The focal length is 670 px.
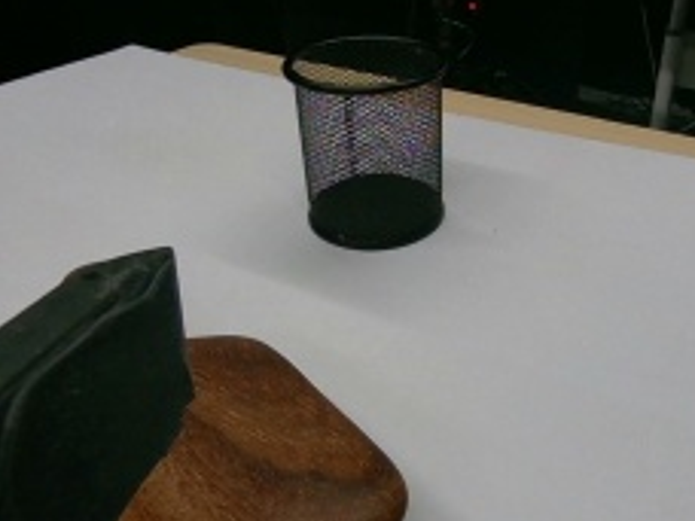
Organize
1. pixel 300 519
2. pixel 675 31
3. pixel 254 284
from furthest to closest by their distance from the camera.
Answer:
pixel 675 31 → pixel 254 284 → pixel 300 519

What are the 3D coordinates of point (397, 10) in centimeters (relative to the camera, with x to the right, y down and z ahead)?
(13.8, -67.5, 175.7)

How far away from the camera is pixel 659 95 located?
1593 mm

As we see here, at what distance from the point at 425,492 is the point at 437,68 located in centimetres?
21.2

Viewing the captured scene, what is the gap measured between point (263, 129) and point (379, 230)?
7.82 inches

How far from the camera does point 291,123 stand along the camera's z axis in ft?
1.768

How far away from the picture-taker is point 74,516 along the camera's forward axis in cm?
6.8

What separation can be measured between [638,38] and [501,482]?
189.9 cm

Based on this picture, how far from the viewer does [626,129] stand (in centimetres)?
53.3

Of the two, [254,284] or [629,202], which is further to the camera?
[629,202]

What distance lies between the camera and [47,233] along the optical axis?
0.424 metres

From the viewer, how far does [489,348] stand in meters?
0.305

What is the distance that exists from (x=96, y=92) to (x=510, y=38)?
1688 mm

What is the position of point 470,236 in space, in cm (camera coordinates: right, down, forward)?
(7.3, -1.4, 38.5)

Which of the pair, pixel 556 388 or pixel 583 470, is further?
pixel 556 388

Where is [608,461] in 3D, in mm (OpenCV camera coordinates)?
(101, 78, 248)

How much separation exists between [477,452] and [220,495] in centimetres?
10.7

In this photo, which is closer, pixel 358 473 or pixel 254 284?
pixel 358 473

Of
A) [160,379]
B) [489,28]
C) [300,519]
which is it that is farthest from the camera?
[489,28]

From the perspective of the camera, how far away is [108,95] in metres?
0.612

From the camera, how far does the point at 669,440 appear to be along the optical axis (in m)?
0.252

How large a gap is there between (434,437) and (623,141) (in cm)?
35.1

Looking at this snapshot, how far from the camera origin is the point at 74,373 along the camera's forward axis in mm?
67
